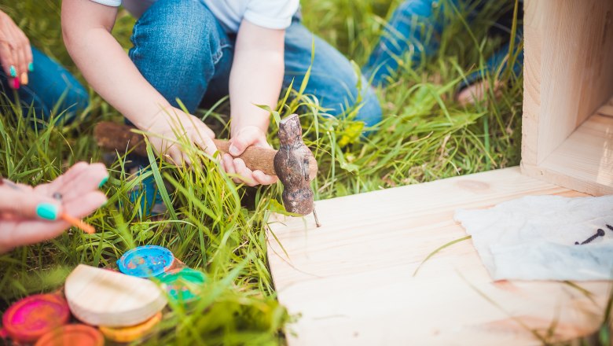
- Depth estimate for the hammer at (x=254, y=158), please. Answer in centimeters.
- I'd estimate 71.5 cm.
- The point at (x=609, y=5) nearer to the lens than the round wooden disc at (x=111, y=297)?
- No
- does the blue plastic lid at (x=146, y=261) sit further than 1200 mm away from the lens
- No
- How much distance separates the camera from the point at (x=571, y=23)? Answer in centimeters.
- Its depth is about 75.4 cm.
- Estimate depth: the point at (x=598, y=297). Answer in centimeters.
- The depth is 61.3 cm.
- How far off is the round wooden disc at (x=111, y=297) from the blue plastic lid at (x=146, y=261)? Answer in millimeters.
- It's about 85 mm.
